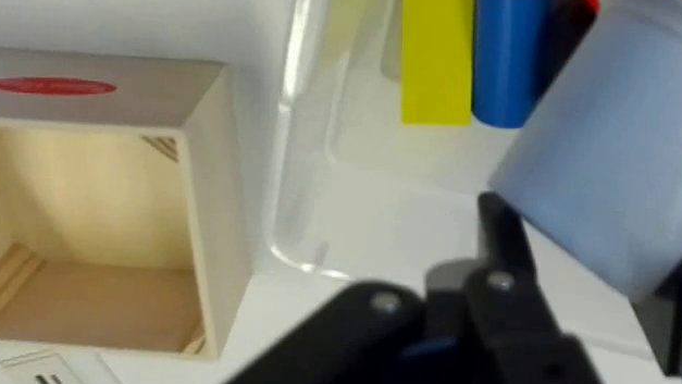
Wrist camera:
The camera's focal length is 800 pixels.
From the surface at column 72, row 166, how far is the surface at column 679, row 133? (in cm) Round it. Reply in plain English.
Around 35 cm.
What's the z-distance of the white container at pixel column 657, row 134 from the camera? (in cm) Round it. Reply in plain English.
The camera is 13 cm from the white container at pixel column 657, row 134.
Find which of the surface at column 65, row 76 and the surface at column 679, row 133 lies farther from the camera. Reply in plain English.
My answer is the surface at column 65, row 76.
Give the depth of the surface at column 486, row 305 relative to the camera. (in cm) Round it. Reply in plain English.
About 12 cm from the camera.
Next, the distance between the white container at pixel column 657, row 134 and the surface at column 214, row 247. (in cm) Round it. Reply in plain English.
That's roughly 27 cm.
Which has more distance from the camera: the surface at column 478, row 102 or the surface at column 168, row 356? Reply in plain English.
My answer is the surface at column 168, row 356.
